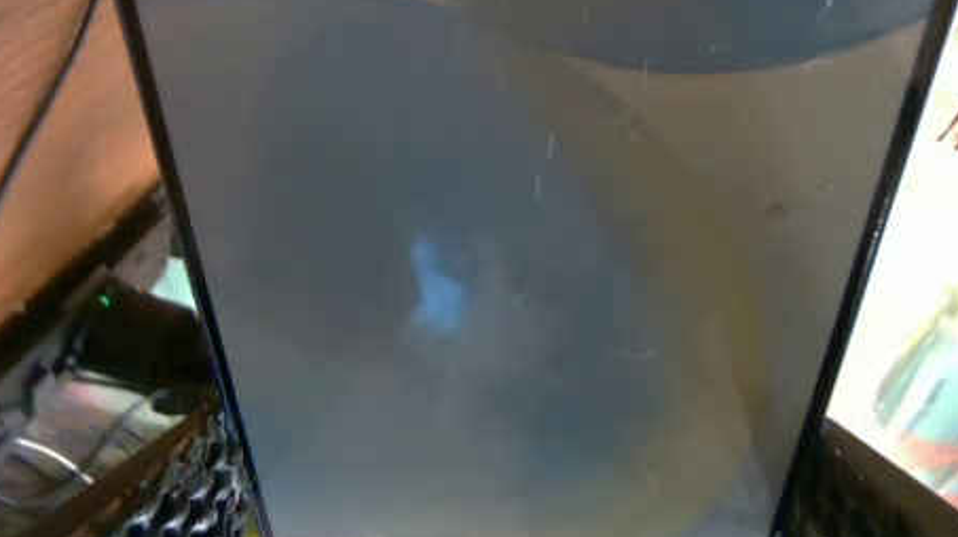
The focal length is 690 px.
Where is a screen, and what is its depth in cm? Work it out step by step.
Pixel: (529, 244)
Opposite edges: (185, 200), (870, 200)
Size in pixels = 870 - 185 = 685 px
Physical size ≈ 7.0 cm
Distance from the camera = focal length * physical size / size in pixels = 690 * 7.0 / 685 = 7.1 cm
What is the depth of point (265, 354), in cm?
8.0
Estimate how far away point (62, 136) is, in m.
0.41
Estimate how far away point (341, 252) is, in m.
0.07
